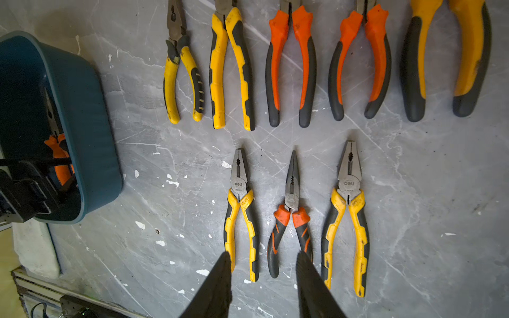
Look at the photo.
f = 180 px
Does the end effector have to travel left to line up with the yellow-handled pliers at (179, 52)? Yes.
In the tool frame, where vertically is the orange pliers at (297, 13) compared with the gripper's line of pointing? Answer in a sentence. In tool coordinates, the vertical delta from the gripper's pointing axis to the orange pliers at (297, 13) is 0.129 m up.
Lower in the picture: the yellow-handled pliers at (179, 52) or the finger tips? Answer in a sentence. In the picture, the finger tips appear lower than the yellow-handled pliers at (179, 52).
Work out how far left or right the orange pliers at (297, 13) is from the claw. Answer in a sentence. To line the gripper up with the orange pliers at (297, 13), it needs to move 0.035 m right.
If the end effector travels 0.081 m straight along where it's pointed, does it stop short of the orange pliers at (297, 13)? Yes.
